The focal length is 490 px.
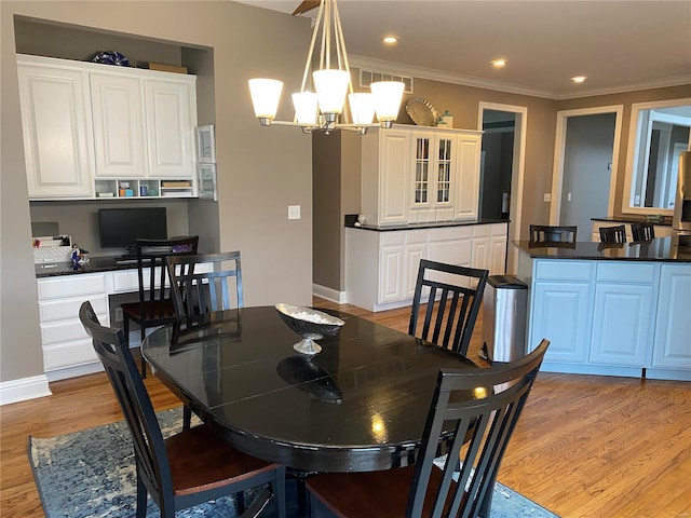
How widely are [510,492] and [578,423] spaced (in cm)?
94

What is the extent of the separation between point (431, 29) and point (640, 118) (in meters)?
4.03

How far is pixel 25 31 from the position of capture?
345 cm

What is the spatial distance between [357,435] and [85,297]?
2.74 m

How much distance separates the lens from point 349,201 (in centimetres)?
550

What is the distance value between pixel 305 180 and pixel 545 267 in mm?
2044

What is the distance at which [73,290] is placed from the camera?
3361 mm

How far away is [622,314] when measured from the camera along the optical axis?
3557 mm

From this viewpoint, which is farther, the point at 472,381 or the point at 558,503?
the point at 558,503

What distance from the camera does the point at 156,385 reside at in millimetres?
3432

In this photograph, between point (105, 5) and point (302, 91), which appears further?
point (105, 5)

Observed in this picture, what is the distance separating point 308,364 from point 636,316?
9.09 feet

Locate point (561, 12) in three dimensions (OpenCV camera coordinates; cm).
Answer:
(165, -188, 375)

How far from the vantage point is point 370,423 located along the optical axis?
1435mm

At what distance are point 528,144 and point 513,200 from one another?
84 cm

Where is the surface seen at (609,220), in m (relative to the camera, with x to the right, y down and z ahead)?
(3.46, -0.50, 6.45)

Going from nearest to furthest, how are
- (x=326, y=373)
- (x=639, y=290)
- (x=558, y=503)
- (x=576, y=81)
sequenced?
(x=326, y=373), (x=558, y=503), (x=639, y=290), (x=576, y=81)

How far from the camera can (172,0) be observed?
135 inches

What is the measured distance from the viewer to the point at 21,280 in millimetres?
3104

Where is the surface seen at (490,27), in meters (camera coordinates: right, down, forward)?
(1.22, -1.94, 4.12)

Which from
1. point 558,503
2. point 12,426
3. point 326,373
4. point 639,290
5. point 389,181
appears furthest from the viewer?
point 389,181

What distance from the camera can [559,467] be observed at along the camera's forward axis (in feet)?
8.18

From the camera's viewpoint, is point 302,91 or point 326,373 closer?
point 326,373
